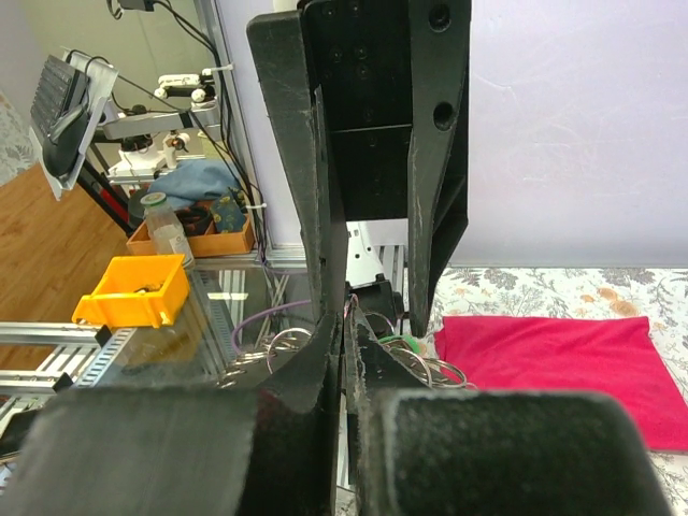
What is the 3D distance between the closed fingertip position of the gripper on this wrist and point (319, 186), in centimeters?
5.0

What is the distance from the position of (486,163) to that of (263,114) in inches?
16.13

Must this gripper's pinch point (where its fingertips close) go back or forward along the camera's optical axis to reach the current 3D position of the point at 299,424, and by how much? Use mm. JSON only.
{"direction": "back", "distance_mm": 105}

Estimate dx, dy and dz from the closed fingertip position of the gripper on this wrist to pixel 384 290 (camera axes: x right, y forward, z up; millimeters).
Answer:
(47, 385, -17)

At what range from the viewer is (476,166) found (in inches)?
29.90

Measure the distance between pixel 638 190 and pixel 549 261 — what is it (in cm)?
19.8

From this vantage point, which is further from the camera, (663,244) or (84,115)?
(663,244)

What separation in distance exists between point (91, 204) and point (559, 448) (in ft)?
8.864

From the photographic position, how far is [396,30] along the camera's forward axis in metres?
0.156

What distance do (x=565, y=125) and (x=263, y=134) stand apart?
52.6 centimetres

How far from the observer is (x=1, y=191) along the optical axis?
181.4 cm

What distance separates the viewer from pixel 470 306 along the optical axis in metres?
0.715

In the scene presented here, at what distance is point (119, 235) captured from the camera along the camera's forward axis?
7.951 ft

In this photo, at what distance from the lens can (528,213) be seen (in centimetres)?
79.8

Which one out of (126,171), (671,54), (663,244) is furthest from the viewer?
(126,171)

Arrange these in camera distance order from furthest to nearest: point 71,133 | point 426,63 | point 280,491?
1. point 71,133
2. point 426,63
3. point 280,491

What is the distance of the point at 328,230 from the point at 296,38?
7.1 centimetres

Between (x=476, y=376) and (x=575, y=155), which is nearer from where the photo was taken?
(x=476, y=376)

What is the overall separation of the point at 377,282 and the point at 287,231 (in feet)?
1.347

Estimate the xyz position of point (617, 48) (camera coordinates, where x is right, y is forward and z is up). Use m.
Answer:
(0.406, 0.626, 0.322)

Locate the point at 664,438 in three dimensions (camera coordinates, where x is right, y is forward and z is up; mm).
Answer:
(368, 482, -203)

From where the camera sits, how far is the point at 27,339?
743mm

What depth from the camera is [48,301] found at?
183.4 cm

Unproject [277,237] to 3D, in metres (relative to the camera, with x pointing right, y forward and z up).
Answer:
(-0.150, 0.908, 0.056)

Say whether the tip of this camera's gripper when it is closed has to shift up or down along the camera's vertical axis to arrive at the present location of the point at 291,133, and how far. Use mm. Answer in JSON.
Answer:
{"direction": "up", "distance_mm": 68}

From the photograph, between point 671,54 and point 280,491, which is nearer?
point 280,491

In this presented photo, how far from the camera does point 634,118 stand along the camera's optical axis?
0.677m
